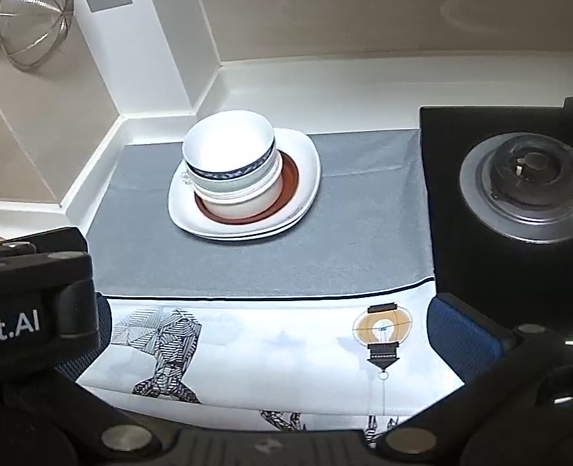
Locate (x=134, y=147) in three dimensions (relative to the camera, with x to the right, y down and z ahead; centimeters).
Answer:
(-26.7, -14.7, 81.9)

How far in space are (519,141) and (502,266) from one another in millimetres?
189

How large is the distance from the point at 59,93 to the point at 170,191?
0.232m

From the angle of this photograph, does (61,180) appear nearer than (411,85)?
Yes

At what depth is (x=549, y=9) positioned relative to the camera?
25.33 inches

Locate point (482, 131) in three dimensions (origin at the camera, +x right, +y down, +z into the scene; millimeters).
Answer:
(296, -146, 681)

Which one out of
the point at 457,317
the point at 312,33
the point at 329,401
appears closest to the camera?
the point at 457,317

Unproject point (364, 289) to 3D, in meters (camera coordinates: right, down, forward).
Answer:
(0.089, 0.065, 0.557)

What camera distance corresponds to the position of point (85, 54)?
702mm

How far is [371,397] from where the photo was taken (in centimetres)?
47.1

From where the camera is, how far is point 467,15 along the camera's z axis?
69.3cm

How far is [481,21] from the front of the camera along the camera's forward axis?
694mm

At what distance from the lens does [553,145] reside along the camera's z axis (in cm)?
58.6

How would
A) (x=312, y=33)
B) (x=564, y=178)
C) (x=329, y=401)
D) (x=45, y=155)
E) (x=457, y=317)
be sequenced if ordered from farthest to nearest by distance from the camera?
(x=312, y=33) > (x=45, y=155) > (x=564, y=178) > (x=329, y=401) > (x=457, y=317)

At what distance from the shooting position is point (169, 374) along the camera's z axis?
0.514m

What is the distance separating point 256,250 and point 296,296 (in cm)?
9.1

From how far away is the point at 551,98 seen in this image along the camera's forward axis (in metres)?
0.698

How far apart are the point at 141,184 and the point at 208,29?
0.303 metres

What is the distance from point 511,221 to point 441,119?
0.743ft

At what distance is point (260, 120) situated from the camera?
626mm

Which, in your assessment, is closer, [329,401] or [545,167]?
[329,401]

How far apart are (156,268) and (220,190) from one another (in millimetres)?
141

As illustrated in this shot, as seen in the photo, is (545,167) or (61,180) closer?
(545,167)
